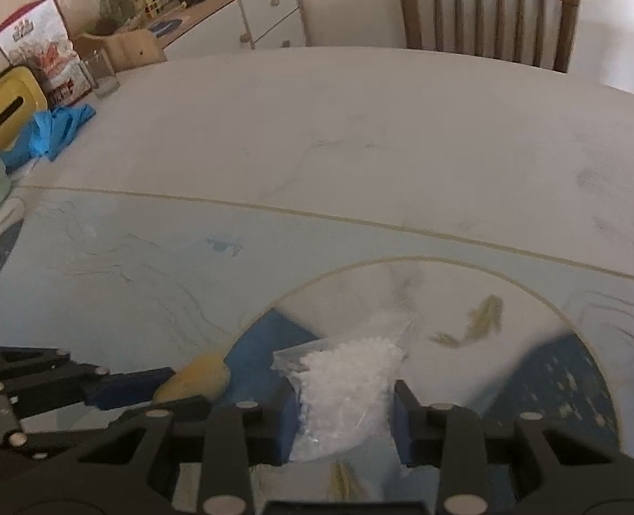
How much is the distance from point (371, 177) to point (28, 360)? Report lengths in millimetres. A rough figure will do. Say it as you would aloud.

Two hundred seventy-five millimetres

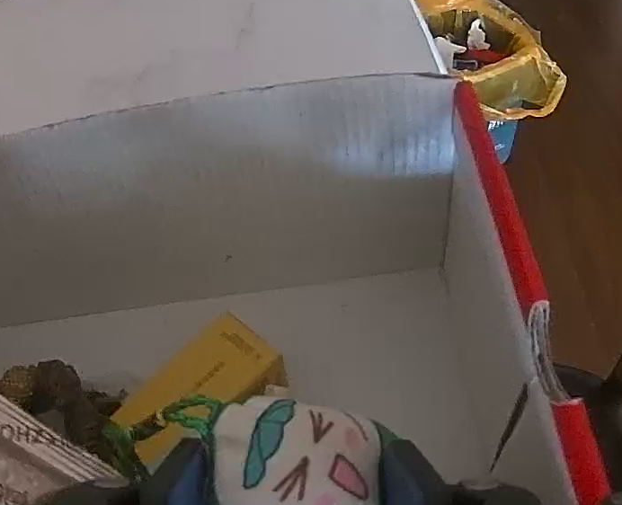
How much is the distance from point (172, 62) to point (528, 4)? Report lengths in millimetres. A rough figure will do. Say it as you would aloud.

One thousand six hundred twenty-four millimetres

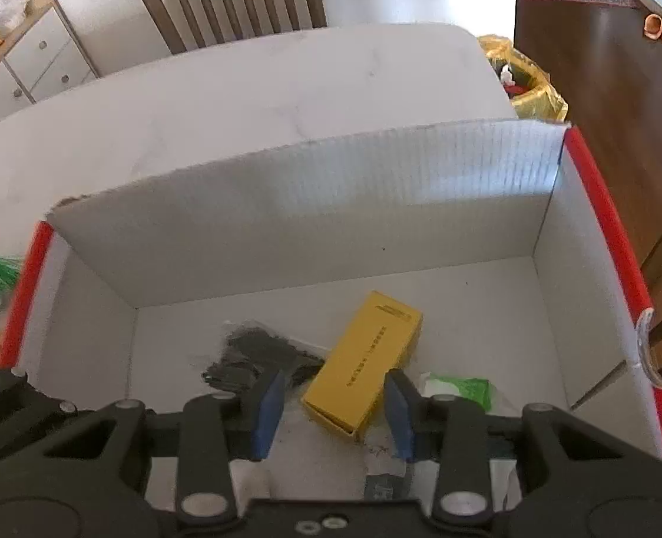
How much is the distance from point (42, 108) to point (561, 385)? Report lengths in millimetres. A rough figure will do. Say it as you would aloud.

Seven hundred eleven millimetres

